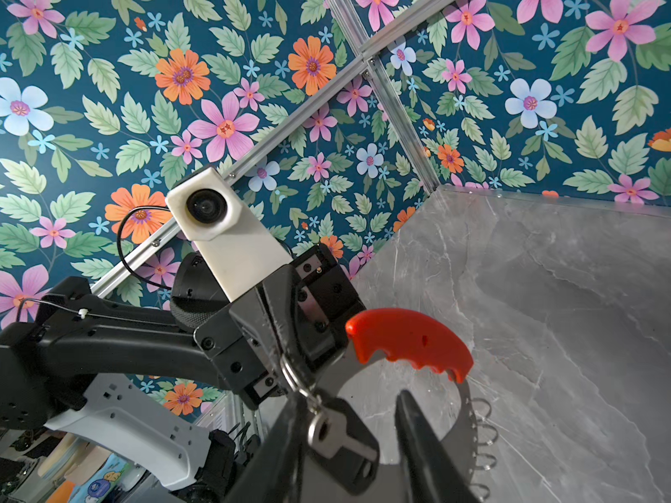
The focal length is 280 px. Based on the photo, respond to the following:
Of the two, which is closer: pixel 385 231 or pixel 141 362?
pixel 141 362

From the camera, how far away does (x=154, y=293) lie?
0.68 m

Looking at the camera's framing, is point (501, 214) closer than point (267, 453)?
No

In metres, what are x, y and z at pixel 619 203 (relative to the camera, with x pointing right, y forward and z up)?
(0.480, 0.451, 0.076)

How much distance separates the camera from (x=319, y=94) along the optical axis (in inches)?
26.82

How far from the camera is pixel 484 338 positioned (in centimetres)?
44.0

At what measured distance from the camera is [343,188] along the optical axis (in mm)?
790

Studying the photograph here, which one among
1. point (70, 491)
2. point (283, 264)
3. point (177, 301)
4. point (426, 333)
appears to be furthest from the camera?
point (70, 491)

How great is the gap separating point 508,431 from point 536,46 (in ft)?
1.70

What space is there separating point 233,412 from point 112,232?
469 millimetres

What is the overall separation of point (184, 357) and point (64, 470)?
2.267 feet

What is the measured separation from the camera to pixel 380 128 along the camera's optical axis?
0.79 metres

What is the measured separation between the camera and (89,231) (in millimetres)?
603

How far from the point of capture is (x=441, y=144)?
0.73 meters

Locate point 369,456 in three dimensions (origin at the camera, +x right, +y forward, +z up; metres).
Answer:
(0.016, 0.128, -0.086)

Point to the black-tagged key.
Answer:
(340,445)

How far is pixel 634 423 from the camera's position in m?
0.28

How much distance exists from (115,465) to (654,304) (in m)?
1.08
